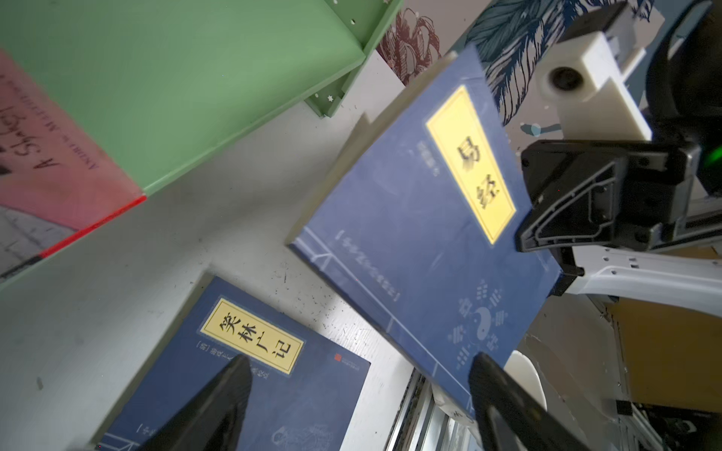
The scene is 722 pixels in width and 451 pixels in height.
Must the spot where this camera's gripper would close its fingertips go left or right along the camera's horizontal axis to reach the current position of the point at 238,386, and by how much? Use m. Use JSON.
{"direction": "left", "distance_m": 0.040}

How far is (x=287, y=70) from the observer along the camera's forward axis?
9.52 inches

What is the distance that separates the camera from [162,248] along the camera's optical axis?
24.5 cm

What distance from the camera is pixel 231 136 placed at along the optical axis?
7.43 inches

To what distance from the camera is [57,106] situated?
0.133 metres

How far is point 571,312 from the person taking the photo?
622 millimetres

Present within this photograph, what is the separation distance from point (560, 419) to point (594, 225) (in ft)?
1.551

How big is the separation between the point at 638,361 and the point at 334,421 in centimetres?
111.2

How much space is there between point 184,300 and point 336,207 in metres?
0.219

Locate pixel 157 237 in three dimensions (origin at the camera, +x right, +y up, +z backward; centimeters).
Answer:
(-19.6, -1.6, -24.6)

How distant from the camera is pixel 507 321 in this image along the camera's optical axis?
0.183m

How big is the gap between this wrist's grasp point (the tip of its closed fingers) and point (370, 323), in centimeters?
3.2

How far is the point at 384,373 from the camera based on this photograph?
1.050 ft

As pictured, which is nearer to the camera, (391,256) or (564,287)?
(391,256)

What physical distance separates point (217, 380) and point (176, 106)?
0.174 m

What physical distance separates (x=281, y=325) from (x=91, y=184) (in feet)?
0.606

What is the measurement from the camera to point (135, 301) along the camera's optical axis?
0.223 m

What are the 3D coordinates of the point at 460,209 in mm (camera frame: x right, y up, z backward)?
(58, 6, -147)

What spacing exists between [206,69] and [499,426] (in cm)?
26.3

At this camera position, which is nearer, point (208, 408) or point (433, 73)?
point (208, 408)

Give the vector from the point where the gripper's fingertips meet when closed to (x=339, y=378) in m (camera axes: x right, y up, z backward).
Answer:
(-0.020, -0.107, -0.177)

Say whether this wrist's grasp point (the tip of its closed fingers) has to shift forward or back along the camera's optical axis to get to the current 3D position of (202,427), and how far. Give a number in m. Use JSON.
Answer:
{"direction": "back", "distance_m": 0.028}

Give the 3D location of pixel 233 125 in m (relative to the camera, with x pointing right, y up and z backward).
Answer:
(-0.095, 0.067, -0.192)

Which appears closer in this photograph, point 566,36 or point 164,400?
point 566,36

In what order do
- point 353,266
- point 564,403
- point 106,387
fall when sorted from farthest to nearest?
point 564,403 → point 106,387 → point 353,266

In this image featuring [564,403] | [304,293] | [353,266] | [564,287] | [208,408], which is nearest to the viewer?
[208,408]

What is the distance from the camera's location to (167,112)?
170 millimetres
